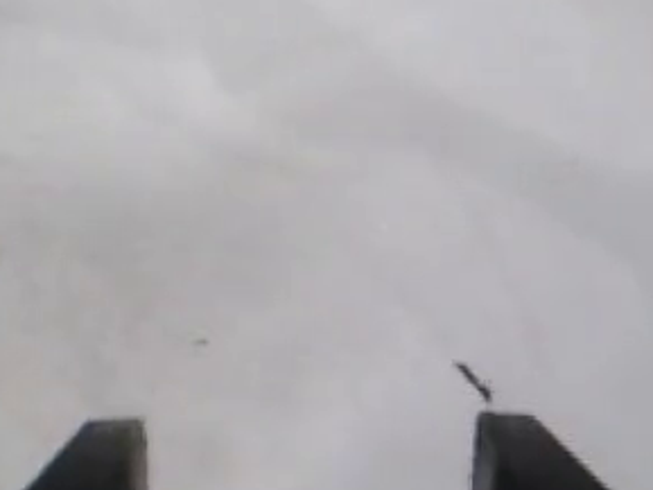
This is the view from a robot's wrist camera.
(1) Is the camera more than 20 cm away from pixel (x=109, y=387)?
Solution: Yes.
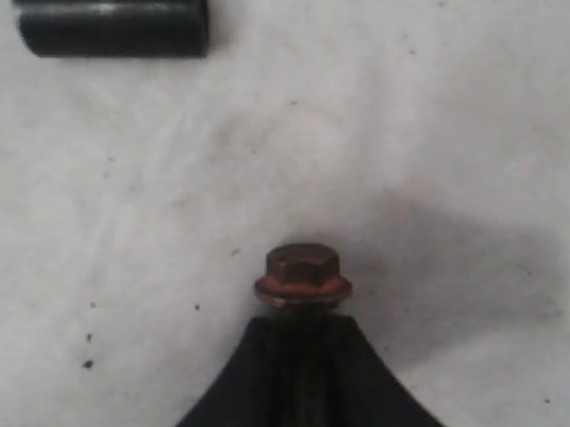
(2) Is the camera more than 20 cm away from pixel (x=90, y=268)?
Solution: No.
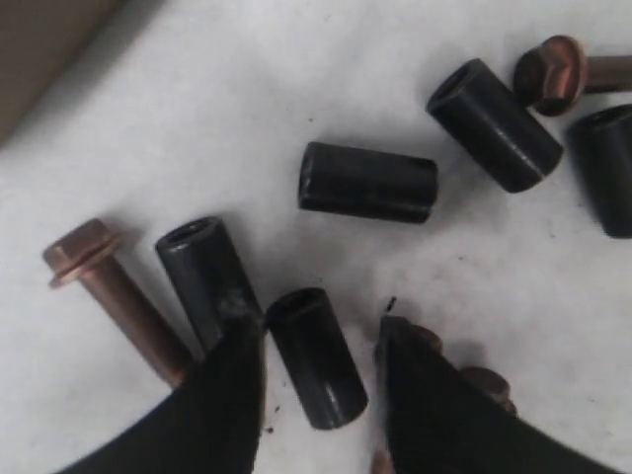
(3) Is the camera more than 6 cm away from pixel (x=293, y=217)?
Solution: Yes.
